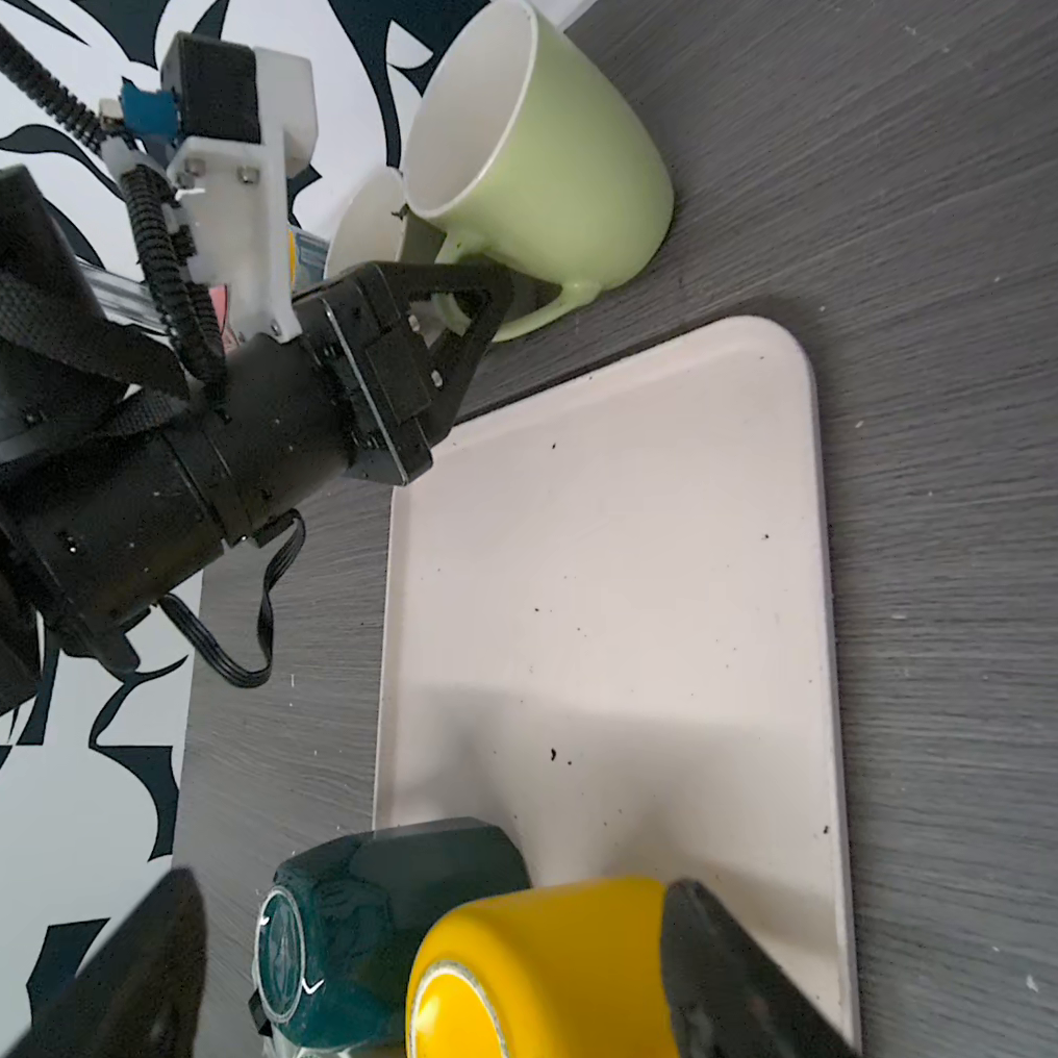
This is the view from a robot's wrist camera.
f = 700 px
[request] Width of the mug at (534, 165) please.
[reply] approx. 0.088 m
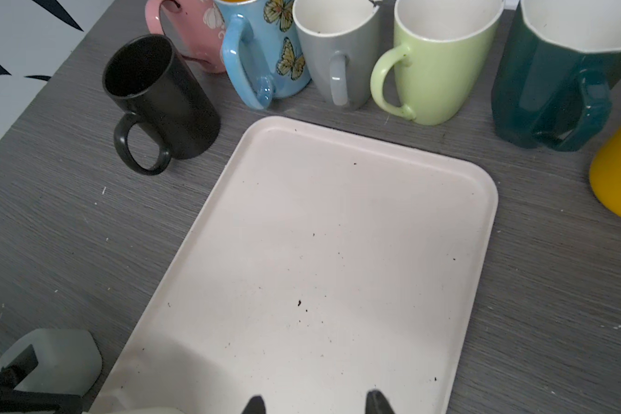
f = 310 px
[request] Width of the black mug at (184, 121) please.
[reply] approx. 0.093 m
